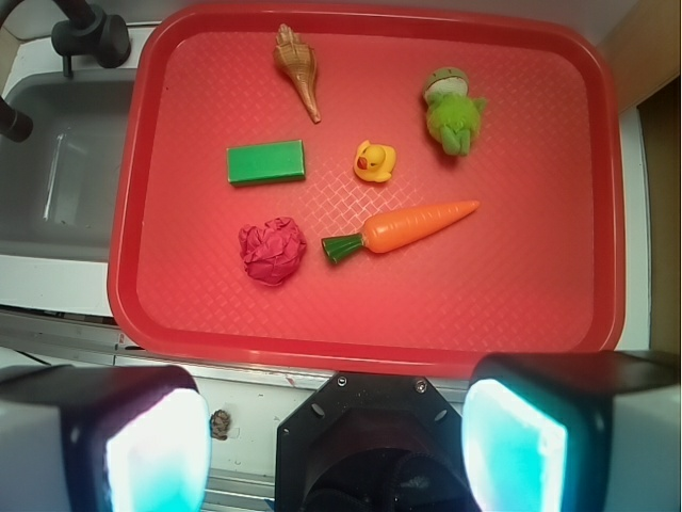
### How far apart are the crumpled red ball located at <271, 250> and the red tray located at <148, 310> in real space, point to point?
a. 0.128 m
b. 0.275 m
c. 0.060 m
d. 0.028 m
a

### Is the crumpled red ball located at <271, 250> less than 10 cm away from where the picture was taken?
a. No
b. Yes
a

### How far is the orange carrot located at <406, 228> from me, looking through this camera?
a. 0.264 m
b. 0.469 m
a

